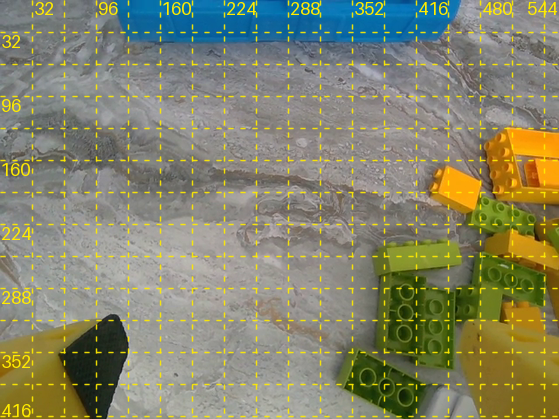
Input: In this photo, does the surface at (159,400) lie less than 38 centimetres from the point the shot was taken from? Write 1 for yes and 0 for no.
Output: 1
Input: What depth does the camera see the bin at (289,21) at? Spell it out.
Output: thirty-one centimetres
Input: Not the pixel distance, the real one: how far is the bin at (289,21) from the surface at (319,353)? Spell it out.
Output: twenty-nine centimetres
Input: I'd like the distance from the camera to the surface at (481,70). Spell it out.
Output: thirty-eight centimetres
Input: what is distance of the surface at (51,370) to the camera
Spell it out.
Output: seven centimetres
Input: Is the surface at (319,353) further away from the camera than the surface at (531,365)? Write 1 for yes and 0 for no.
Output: 1
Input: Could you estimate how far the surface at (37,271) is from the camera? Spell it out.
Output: twenty-six centimetres
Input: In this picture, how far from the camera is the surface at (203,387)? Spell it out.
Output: twenty-six centimetres
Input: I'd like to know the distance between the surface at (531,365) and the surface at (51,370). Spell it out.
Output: nine centimetres
